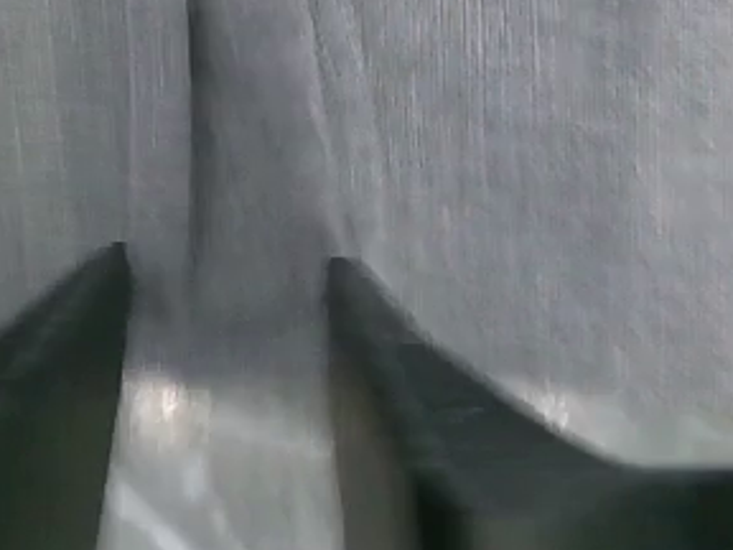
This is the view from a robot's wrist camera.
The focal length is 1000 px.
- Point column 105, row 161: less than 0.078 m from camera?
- No
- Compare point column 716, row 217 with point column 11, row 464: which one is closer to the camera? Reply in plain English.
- Point column 11, row 464.
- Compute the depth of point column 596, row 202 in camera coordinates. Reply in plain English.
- The camera is 0.168 m from point column 596, row 202.
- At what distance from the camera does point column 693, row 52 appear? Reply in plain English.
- Point column 693, row 52 sits about 0.162 m away.
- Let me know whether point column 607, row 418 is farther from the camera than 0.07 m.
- Yes
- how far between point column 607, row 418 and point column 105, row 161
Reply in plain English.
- It's about 0.097 m.
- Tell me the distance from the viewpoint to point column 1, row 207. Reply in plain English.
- Estimated at 0.160 m.
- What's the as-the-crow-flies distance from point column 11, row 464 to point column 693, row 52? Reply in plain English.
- 0.125 m or so.
